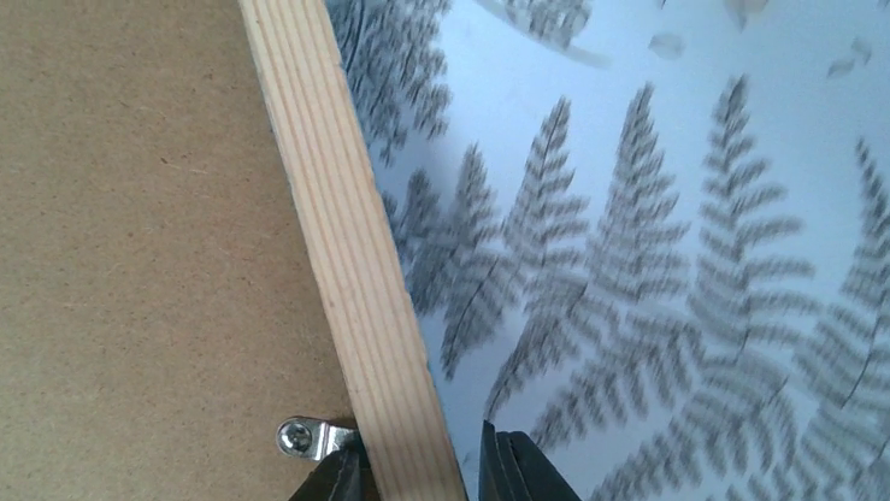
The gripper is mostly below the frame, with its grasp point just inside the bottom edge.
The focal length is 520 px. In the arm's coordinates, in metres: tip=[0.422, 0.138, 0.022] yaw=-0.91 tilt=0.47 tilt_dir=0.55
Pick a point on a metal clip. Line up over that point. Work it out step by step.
Metal clip: at (310, 438)
Where the gripper would land: (417, 477)
Gap right in the picture ≈ -0.021 m
Gap up in the picture ≈ 0.005 m
Picture right, in the arm's axes = (cos(yaw), sin(yaw)) = (cos(-0.91), sin(-0.91)) = (0.614, -0.790)
Picture up, in the arm's axes = (-sin(yaw), cos(yaw)) = (0.790, 0.614)
Move = gap right · picture right + gap up · picture up = -0.021 · (0.614, -0.790) + 0.005 · (0.790, 0.614) = (-0.009, 0.020) m
Target = tip + move = (0.422, 0.138) + (-0.009, 0.020) = (0.413, 0.158) m
Length of the move = √((-0.009)² + 0.020²) = 0.022 m
Lined up before moving (within 0.02 m)? 0.022 ≥ 0.02, so no
